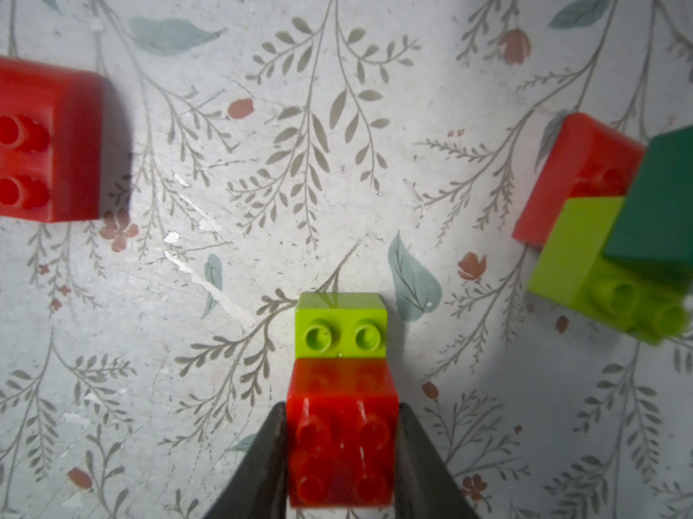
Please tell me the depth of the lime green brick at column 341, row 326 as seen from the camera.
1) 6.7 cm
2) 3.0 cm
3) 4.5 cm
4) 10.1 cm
4
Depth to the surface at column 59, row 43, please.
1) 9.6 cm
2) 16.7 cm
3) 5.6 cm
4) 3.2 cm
1
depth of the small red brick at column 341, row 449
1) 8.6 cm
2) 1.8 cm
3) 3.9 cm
1
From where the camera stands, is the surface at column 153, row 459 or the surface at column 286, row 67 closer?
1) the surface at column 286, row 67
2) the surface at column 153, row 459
1
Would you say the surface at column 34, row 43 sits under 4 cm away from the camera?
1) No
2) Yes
1
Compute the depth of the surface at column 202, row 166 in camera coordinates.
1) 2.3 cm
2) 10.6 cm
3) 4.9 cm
2
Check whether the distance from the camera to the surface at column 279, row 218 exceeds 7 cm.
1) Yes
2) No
1
